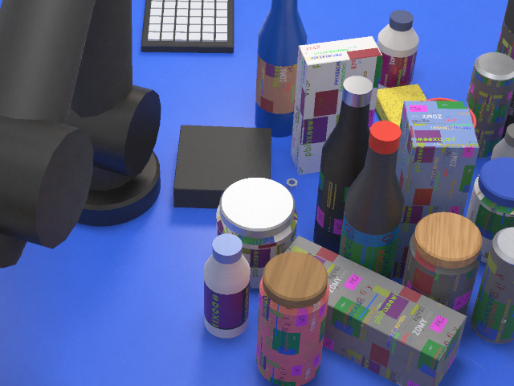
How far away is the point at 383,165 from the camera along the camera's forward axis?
1.03 m

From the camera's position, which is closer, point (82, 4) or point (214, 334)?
point (82, 4)

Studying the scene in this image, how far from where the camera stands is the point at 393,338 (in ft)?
3.41

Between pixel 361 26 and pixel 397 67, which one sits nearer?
pixel 397 67

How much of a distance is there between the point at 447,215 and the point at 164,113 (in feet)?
1.48

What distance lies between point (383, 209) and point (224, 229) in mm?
178

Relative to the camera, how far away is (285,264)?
1007mm

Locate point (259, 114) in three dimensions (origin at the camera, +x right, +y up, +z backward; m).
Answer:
(0.003, 0.100, -1.342)

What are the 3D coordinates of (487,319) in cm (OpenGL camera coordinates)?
(24.3, -13.3, -110.0)

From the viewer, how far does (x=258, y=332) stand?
3.449 feet

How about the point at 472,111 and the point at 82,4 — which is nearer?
the point at 82,4

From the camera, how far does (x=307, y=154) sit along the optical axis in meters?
1.28

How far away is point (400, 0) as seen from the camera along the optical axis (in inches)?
62.20

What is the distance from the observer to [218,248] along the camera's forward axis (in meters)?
1.04

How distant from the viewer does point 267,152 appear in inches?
50.49

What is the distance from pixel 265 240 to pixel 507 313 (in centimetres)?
26.2

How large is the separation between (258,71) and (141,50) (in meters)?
0.24
